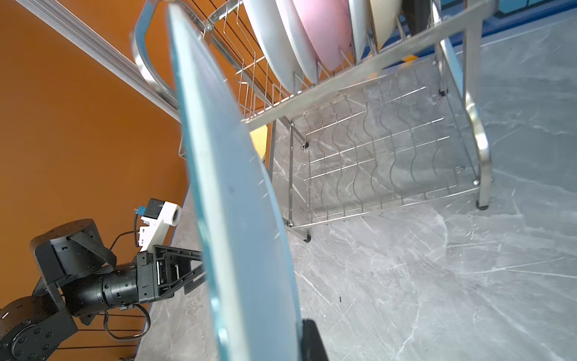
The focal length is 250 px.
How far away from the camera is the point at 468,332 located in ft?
1.112

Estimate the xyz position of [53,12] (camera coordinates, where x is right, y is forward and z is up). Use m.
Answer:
(-0.573, 0.632, 0.382)

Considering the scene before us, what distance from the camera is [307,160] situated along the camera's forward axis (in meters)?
0.622

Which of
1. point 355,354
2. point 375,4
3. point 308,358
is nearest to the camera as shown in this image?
point 308,358

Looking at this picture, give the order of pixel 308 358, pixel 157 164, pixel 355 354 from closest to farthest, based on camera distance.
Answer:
pixel 308 358 < pixel 355 354 < pixel 157 164

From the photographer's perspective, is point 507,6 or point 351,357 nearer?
point 351,357

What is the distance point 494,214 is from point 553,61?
269mm

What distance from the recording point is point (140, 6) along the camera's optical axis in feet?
2.007

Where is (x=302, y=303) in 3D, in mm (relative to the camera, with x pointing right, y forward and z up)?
(27, 480, -221)

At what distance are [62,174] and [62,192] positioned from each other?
4.3 centimetres

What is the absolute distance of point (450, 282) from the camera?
0.373m

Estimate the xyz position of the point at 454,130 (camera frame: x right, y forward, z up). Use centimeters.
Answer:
(30.3, 46.2, 8.4)

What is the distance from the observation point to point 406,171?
478mm

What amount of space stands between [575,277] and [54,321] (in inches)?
25.47

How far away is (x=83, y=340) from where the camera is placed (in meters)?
0.632

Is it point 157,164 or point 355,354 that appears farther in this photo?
point 157,164

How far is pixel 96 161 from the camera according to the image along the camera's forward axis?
0.697 m

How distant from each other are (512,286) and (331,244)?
274 mm

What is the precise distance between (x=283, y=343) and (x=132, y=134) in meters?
0.871

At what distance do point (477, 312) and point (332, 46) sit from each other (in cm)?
37.8

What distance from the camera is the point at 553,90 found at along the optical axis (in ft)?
1.330

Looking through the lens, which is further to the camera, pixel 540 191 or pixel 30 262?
pixel 30 262

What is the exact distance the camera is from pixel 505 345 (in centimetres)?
31.5
